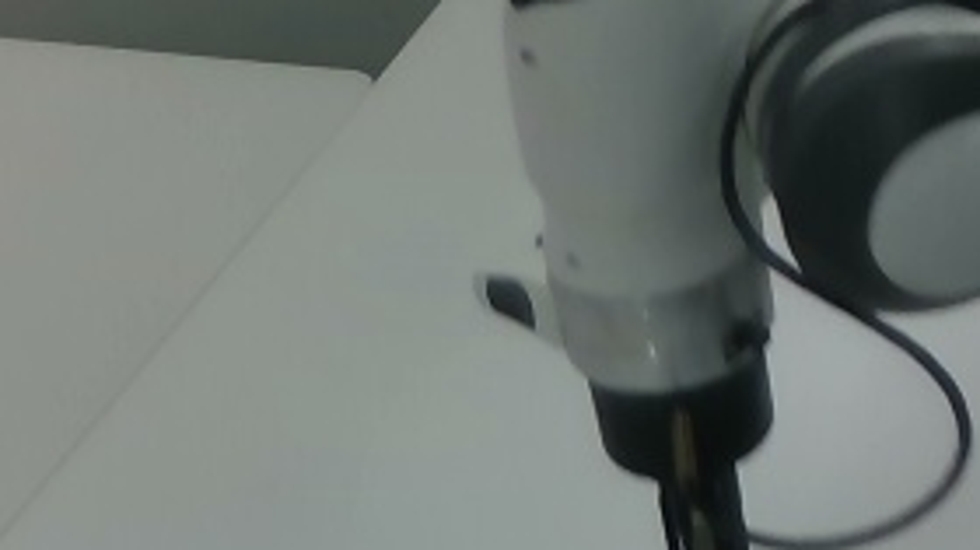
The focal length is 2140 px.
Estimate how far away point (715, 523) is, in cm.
89.6
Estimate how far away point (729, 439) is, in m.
0.877
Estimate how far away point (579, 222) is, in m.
0.811
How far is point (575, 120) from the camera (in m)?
0.775
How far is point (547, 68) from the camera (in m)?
0.768
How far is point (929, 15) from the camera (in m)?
0.726
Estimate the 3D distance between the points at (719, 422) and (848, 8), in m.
0.187
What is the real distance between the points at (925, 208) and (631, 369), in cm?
16.7
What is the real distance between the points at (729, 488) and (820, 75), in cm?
22.7
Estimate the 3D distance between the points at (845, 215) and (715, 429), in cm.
16.8
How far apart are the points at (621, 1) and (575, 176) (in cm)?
7.1
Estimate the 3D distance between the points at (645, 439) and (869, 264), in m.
0.171
